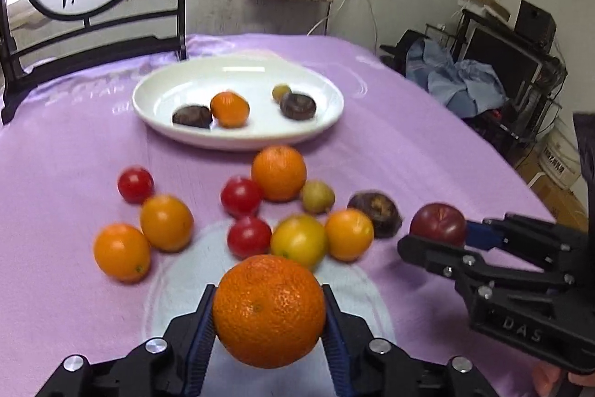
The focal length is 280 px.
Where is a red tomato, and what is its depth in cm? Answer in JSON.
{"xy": [249, 236], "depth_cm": 18.3}
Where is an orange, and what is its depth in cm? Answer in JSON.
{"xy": [270, 303], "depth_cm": 9.4}
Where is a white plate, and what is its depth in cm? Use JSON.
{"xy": [190, 82], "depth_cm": 36.0}
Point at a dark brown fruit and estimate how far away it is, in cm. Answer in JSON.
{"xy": [377, 205], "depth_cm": 21.0}
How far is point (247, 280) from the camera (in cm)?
10.1
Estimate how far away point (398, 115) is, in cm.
36.9
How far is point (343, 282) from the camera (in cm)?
19.0
